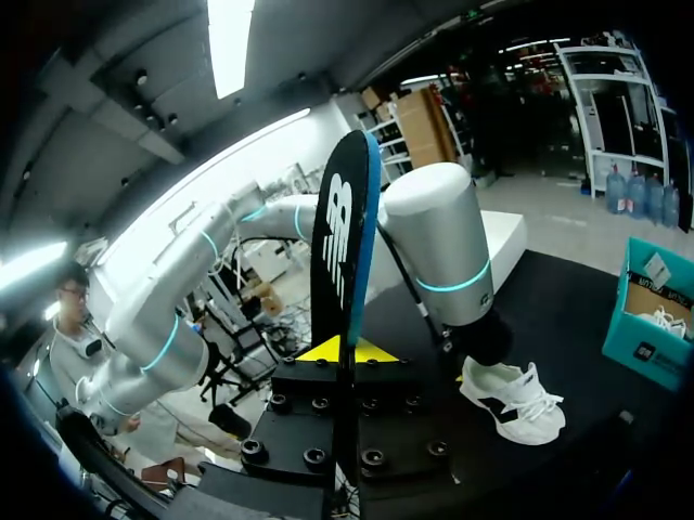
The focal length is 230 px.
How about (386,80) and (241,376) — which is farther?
(386,80)

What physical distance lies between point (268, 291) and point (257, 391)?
54.74 inches

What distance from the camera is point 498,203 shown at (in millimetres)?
2472

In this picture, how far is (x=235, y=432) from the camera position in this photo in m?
1.183

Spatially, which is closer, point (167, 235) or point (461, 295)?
point (461, 295)

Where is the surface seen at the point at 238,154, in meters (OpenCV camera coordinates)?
(-2.260, -2.066, 3.976)

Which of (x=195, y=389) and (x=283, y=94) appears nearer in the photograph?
(x=195, y=389)

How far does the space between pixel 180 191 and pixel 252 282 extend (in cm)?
249.8

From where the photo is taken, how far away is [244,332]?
1.765 metres

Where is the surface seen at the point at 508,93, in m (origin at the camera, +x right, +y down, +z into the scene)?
(2.537, -2.583, 2.293)

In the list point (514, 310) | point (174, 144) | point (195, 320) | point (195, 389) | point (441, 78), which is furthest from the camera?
point (174, 144)

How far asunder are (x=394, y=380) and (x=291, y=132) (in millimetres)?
5089

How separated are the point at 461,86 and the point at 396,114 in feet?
4.153

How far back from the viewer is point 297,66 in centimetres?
326.0

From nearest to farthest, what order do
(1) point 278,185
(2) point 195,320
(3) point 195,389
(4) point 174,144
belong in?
(1) point 278,185 → (2) point 195,320 → (3) point 195,389 → (4) point 174,144

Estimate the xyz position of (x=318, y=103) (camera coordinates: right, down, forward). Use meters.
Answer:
(-0.677, -3.370, 4.255)

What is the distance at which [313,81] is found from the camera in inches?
159.39

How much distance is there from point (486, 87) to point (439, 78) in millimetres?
962

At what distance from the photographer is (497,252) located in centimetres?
55.2

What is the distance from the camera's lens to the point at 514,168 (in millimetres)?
2985

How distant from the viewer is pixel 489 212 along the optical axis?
73.8 centimetres

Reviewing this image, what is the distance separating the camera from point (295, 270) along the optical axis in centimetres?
380.3

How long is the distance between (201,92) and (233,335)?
11.525ft
